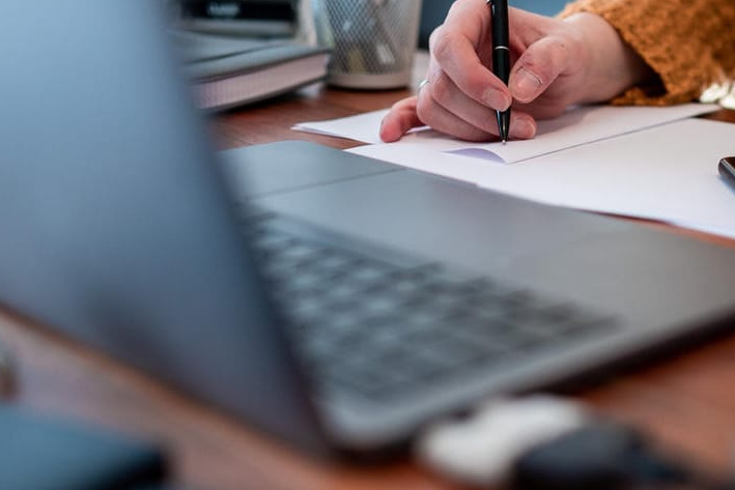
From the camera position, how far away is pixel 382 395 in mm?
339

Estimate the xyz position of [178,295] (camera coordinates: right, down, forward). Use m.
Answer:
(-0.05, 0.01, 0.31)

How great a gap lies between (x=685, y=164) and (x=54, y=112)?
450 millimetres

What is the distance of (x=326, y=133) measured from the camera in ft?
2.60

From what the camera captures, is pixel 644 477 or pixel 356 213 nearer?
pixel 644 477

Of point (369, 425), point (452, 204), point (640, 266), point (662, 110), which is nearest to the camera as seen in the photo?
point (369, 425)

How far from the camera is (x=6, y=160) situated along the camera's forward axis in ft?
1.21

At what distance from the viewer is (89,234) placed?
34 centimetres

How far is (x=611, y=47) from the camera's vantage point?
2.88ft

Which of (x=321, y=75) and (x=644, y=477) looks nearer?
(x=644, y=477)

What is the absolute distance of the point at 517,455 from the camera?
30cm

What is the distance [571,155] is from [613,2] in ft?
0.94

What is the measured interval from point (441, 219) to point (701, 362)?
0.54ft

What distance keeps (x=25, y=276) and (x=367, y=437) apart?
0.52ft

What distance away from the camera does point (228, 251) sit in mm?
276

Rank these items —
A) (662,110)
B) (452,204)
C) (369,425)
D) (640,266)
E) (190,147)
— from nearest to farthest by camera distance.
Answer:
(190,147) → (369,425) → (640,266) → (452,204) → (662,110)

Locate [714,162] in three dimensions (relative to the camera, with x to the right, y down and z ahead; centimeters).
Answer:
(21, -5, 68)

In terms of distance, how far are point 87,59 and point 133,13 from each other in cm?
3

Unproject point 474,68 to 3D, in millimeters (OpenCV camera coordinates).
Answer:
(70, -113, 740)

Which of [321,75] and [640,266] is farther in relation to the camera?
[321,75]

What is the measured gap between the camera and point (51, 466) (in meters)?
0.30

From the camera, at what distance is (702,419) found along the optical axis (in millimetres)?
350

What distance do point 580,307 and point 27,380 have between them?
0.63 feet
